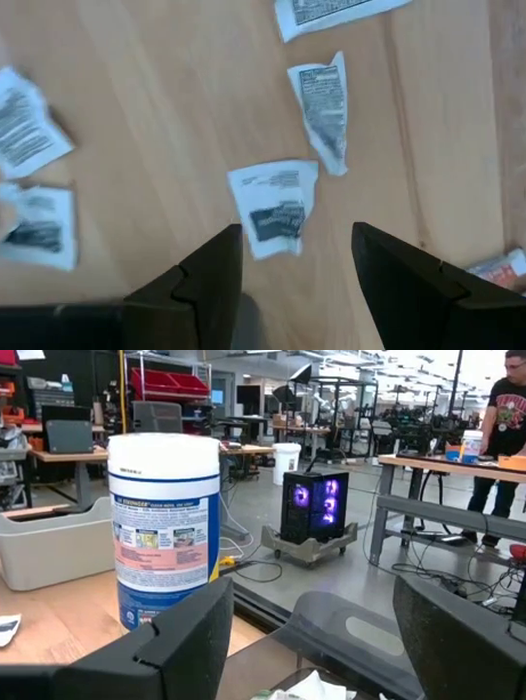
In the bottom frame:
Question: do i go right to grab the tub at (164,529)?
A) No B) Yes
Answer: A) No

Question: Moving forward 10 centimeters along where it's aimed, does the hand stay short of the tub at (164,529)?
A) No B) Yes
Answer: B) Yes

